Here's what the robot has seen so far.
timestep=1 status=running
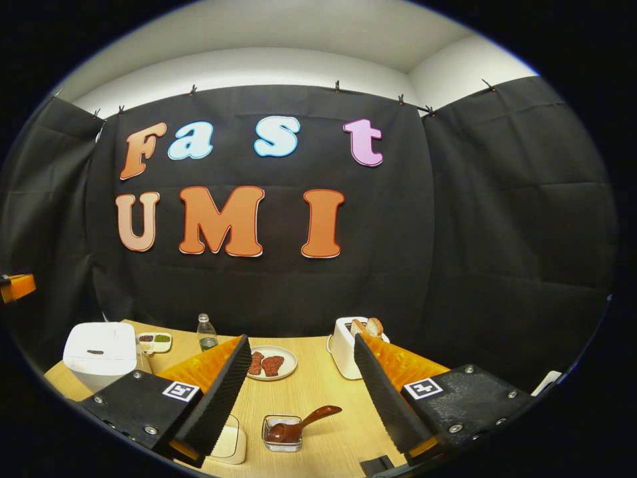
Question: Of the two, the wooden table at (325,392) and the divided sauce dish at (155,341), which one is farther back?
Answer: The divided sauce dish

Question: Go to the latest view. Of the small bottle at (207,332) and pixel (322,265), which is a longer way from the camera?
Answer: Pixel (322,265)

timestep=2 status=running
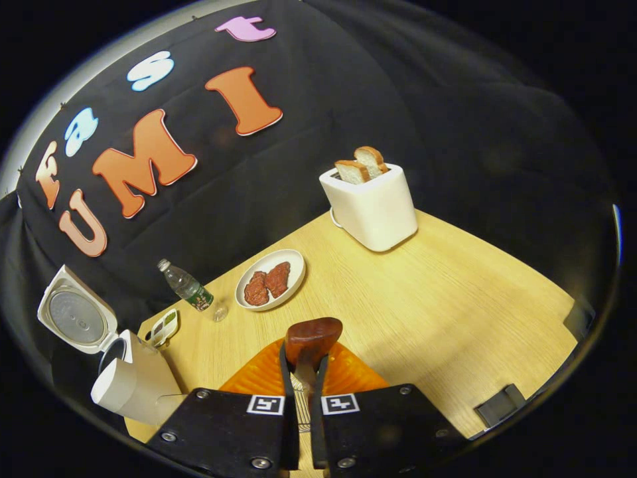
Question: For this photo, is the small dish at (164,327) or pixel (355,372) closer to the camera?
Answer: Pixel (355,372)

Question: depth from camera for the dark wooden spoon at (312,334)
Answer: 97 mm

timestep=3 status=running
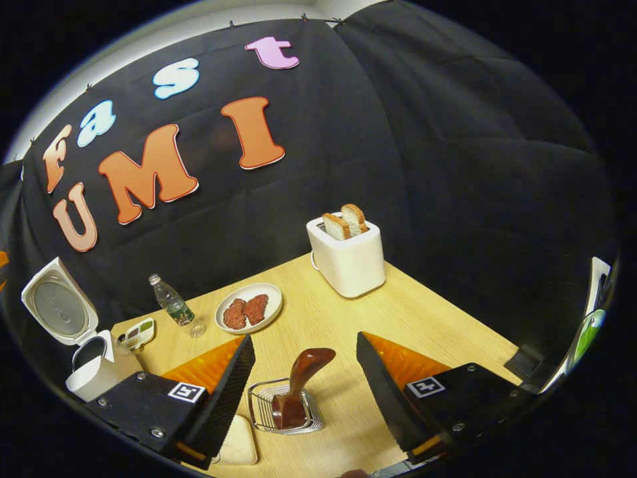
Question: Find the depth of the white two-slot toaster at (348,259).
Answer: 408 mm

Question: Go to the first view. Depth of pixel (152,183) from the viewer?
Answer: 706 mm

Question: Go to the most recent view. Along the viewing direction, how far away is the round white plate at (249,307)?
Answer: 519 mm

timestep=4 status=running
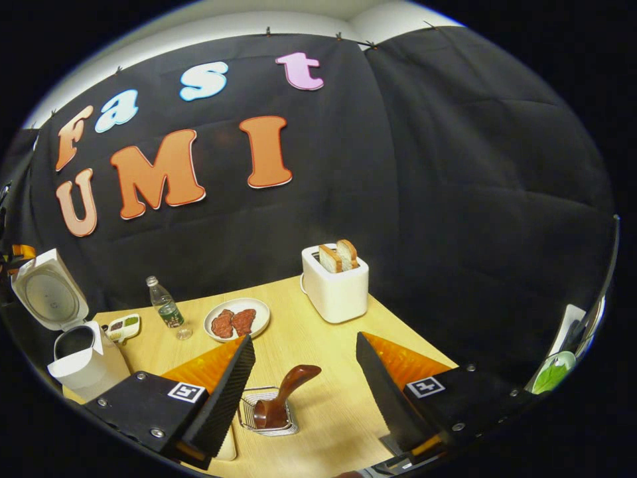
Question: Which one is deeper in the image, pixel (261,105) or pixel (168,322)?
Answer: Pixel (261,105)

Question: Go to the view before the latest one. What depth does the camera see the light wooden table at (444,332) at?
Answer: 289 mm

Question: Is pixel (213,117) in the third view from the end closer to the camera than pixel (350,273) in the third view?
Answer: No

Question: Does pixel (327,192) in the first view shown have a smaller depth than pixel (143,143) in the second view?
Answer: No

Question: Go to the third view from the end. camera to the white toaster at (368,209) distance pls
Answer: 345 mm

